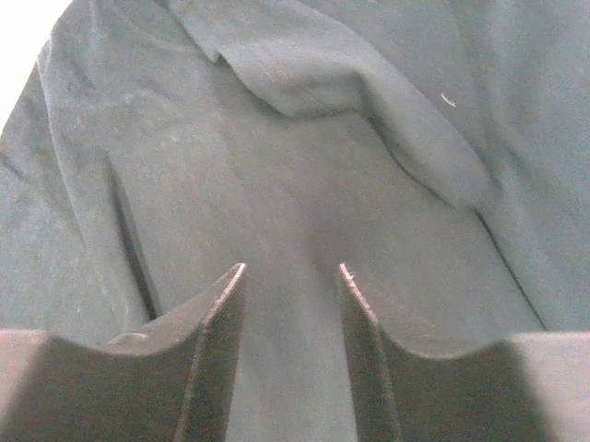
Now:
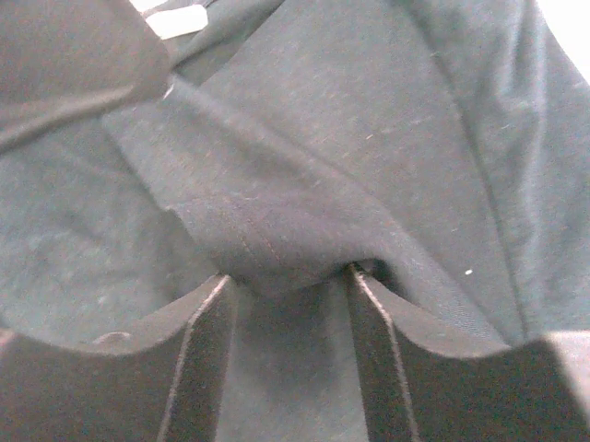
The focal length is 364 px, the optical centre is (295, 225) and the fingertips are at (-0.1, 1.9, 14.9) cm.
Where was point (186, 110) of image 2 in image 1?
out of view
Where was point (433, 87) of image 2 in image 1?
out of view
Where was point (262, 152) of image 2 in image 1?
[285, 17]
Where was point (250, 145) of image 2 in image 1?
[276, 13]
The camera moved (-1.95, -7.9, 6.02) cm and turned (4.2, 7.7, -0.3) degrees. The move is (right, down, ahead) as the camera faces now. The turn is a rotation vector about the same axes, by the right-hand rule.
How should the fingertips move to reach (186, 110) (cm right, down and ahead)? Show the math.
In image 1: out of view, so can't triangulate
Estimated depth ≈ 17.6 cm
Right of the camera = (x - centre x) × depth / focal length = (186 - 295) × 17.6 / 364 = -5.3 cm
Down from the camera = (y - centre y) × depth / focal length = (110 - 225) × 17.6 / 364 = -5.6 cm
Offset = (right, down, depth) - fingertips = (-5.3, -5.6, 17.6) - (-0.1, 1.9, 14.9) = (-5.2, -7.5, 2.7) cm
Would closing now pinch that exact spot? no
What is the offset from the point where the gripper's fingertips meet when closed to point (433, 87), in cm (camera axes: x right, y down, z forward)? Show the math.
In image 1: out of view, so can't triangulate
Estimated depth ≈ 17.6 cm
Right of the camera = (x - centre x) × depth / focal length = (433 - 295) × 17.6 / 364 = 6.7 cm
Down from the camera = (y - centre y) × depth / focal length = (87 - 225) × 17.6 / 364 = -6.7 cm
Offset = (right, down, depth) - fingertips = (6.7, -6.7, 17.6) - (-0.1, 1.9, 14.9) = (6.8, -8.6, 2.7) cm
Would closing now pinch that exact spot? no
